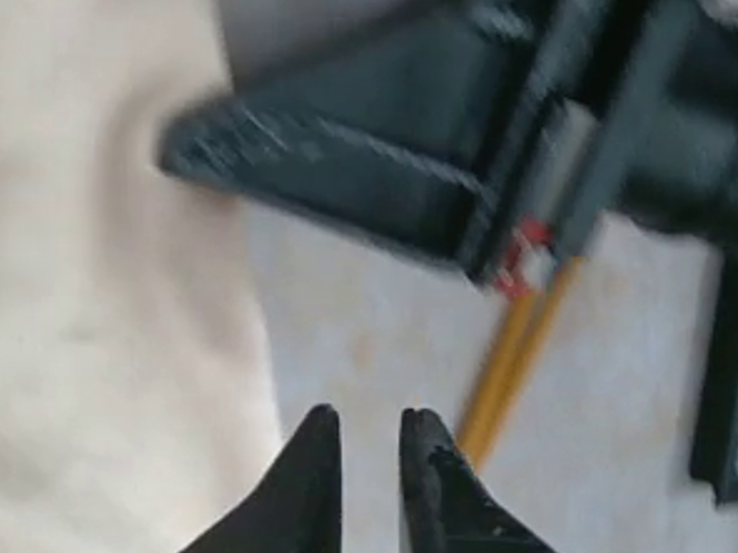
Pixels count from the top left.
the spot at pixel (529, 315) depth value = 39 cm.
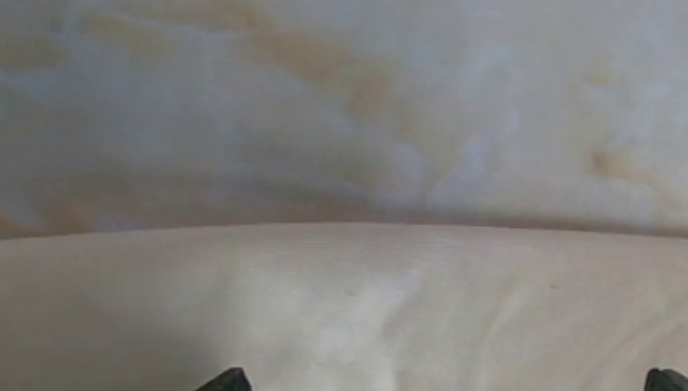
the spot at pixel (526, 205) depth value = 20 cm.
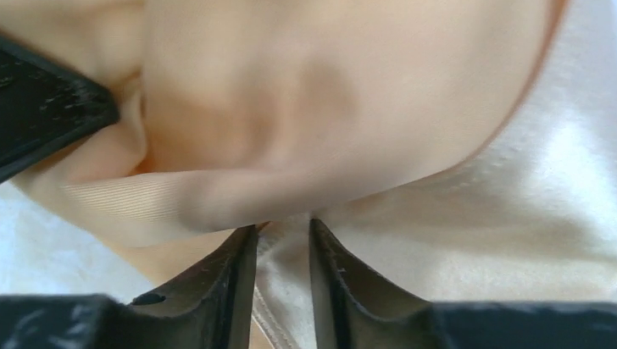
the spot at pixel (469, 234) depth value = 14 cm.
